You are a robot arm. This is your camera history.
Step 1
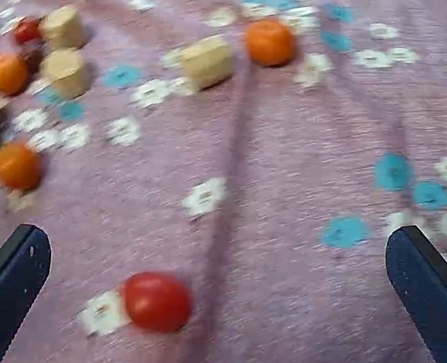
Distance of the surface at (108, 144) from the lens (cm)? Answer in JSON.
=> {"estimate_cm": 25.2}
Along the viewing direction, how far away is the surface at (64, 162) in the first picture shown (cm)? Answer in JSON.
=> {"estimate_cm": 25.0}
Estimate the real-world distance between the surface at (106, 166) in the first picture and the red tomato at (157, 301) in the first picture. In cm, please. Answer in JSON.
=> {"estimate_cm": 10.2}
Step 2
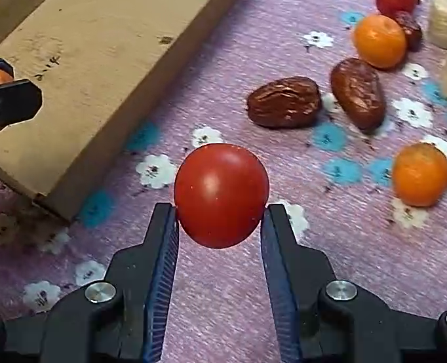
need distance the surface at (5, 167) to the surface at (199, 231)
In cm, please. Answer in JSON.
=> {"estimate_cm": 19.9}
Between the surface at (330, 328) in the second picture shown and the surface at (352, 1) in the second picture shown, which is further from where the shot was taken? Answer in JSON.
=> {"estimate": "surface at (352, 1) in the second picture shown"}
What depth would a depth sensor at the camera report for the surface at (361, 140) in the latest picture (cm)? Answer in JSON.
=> {"estimate_cm": 22.6}
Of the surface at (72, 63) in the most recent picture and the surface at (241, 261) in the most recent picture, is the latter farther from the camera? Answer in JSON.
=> {"estimate": false}
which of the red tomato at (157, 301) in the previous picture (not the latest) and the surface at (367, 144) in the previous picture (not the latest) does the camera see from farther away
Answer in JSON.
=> {"estimate": "surface at (367, 144) in the previous picture (not the latest)"}
